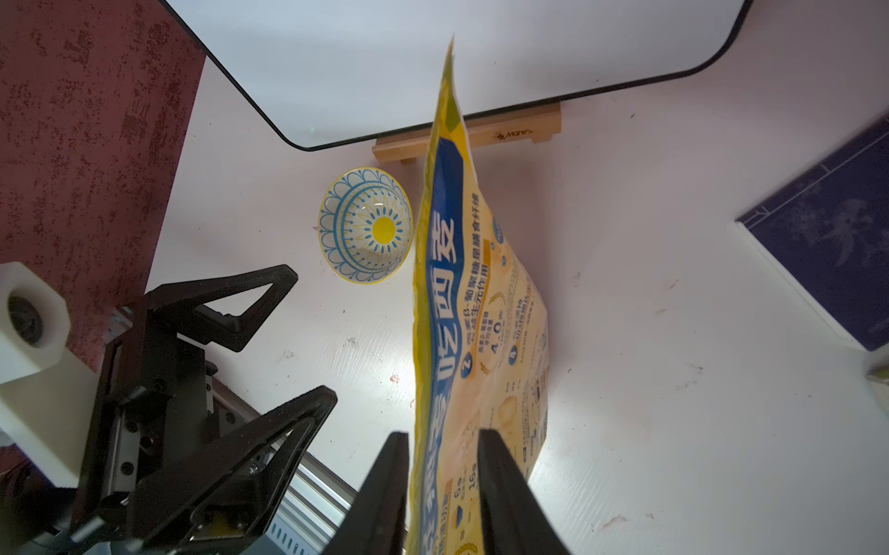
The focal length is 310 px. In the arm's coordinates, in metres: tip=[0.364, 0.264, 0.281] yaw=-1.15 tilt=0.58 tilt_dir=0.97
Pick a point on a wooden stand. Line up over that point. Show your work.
Wooden stand: pixel (535, 124)
Going straight down, the gripper lands at: (441, 449)
Error right in the picture ≈ 0.021 m
Error up in the picture ≈ 0.181 m
Picture right, in the arm's axes = (cos(yaw), sin(yaw)) = (cos(-1.15), sin(-1.15)) = (0.408, -0.913)
Picture up, in the arm's axes = (-sin(yaw), cos(yaw)) = (0.913, 0.408)
Move = error right × picture right + error up × picture up = 0.021 × (0.408, -0.913) + 0.181 × (0.913, 0.408) = (0.174, 0.055) m
New position = tip + move = (0.364, 0.264) + (0.174, 0.055) = (0.538, 0.319) m
Distance to move = √(0.174² + 0.055²) = 0.182 m
Lined up before the move (within 0.02 m)? 0.182 ≥ 0.02, so no
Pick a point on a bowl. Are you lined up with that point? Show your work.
Bowl: pixel (366, 226)
Going straight down, the gripper lands at: (441, 449)
Error right in the picture ≈ -0.187 m
Error up in the picture ≈ 0.111 m
Picture right, in the arm's axes = (cos(yaw), sin(yaw)) = (cos(-1.15), sin(-1.15)) = (0.408, -0.913)
Picture up, in the arm's axes = (-sin(yaw), cos(yaw)) = (0.913, 0.408)
Move = error right × picture right + error up × picture up = -0.187 × (0.408, -0.913) + 0.111 × (0.913, 0.408) = (0.025, 0.216) m
New position = tip + move = (0.364, 0.264) + (0.025, 0.216) = (0.389, 0.480) m
Distance to move = √(0.025² + 0.216²) = 0.217 m
Lined up (within 0.02 m)? 0.217 ≥ 0.02, so no
